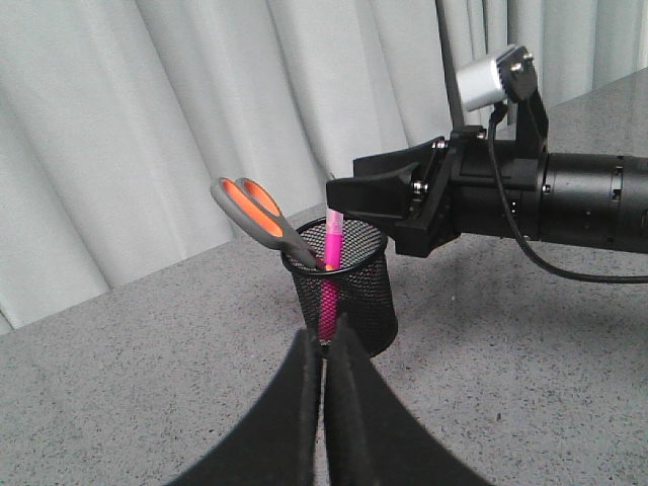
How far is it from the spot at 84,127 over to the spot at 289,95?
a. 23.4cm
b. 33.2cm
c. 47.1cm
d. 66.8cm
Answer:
a.
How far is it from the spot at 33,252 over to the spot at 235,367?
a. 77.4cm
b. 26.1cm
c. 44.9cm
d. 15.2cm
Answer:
b.
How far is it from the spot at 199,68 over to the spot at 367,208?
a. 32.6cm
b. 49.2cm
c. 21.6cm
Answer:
a.
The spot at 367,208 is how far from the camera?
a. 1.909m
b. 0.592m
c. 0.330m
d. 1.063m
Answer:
c.
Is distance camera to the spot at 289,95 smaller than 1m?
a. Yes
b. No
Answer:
a.
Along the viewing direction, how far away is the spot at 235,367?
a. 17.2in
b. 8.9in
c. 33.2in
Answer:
a.
